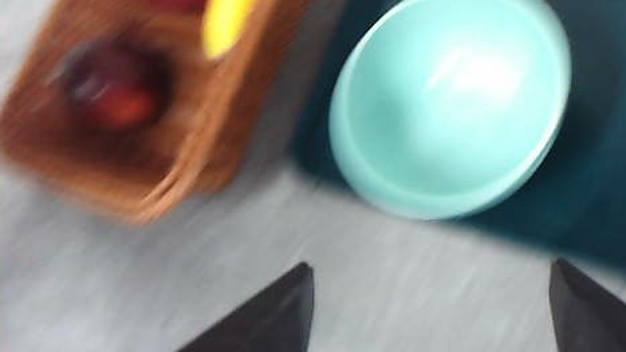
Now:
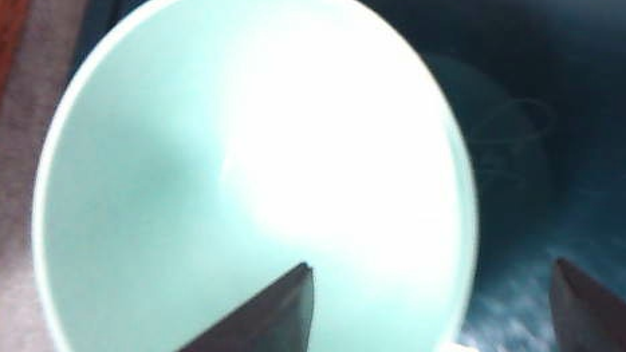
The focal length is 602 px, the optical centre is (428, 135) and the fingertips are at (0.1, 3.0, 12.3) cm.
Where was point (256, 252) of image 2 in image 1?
[439, 131]
